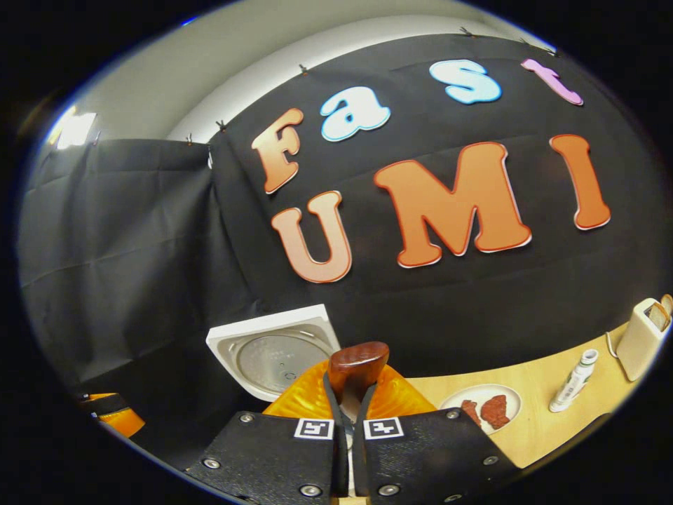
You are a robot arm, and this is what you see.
How much more distant from the viewpoint is the spot at pixel (247, 113) than the spot at pixel (324, 171)? (Unit: centimeters) Reply in plain English. Answer: The additional distance from the camera to the spot at pixel (247, 113), beyond the spot at pixel (324, 171), is 15.3 cm.
How much more distant from the viewpoint is the spot at pixel (187, 129) than the spot at pixel (224, 307)? (Unit: centimeters) Reply in plain English. Answer: The additional distance from the camera to the spot at pixel (187, 129), beyond the spot at pixel (224, 307), is 14.7 cm.
Tell me how far it is between the spot at pixel (212, 177) and the spot at pixel (324, 171). (Unit: centimeters) Reply in plain English. Answer: The spot at pixel (212, 177) and the spot at pixel (324, 171) sit about 70.2 cm from each other.
Ranking the spot at pixel (212, 177) and the spot at pixel (169, 211) by distance from the camera, which comes out farther? Reply in plain English. Answer: Depth comparison of the spot at pixel (212, 177) and the spot at pixel (169, 211): the farther is the spot at pixel (212, 177).
Give the depth of the spot at pixel (190, 265) relative to the camera. (Unit: centimeters) Reply in plain English. Answer: From the lens, the spot at pixel (190, 265) is about 79.3 cm away.
